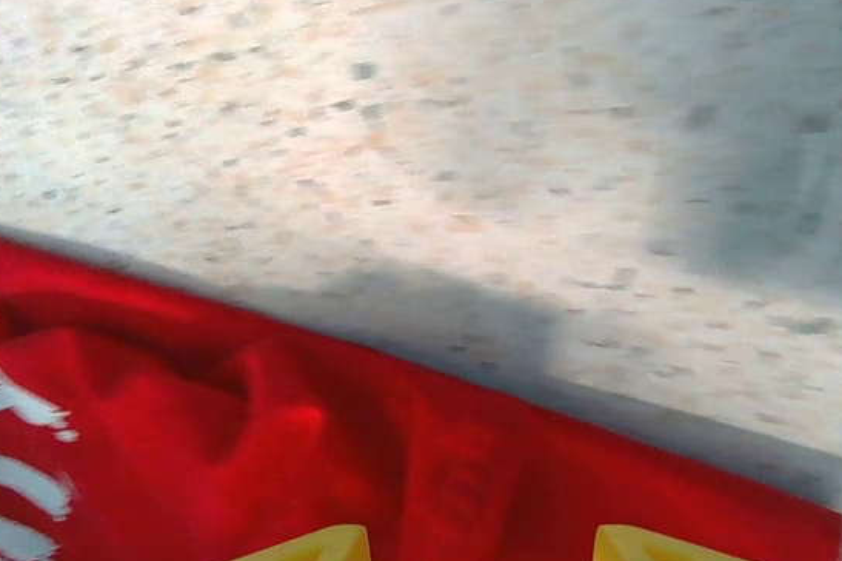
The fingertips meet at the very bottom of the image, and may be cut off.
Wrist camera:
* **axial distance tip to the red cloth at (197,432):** 5.1 centimetres
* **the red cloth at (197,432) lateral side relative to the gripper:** Left
